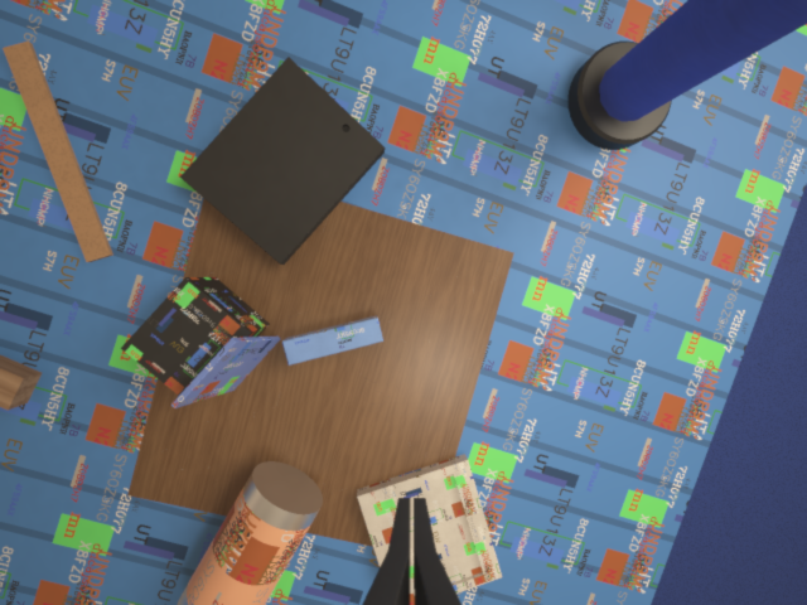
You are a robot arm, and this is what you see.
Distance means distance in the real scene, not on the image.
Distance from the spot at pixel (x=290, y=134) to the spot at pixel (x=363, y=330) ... 18 centimeters
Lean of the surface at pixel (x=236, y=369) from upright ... 11 degrees
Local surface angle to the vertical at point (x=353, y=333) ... 90 degrees
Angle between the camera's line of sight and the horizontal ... 84 degrees
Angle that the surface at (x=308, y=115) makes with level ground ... 0 degrees
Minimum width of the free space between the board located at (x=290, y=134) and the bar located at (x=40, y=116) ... 8 centimeters
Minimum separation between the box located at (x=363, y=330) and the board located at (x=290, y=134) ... 6 centimeters
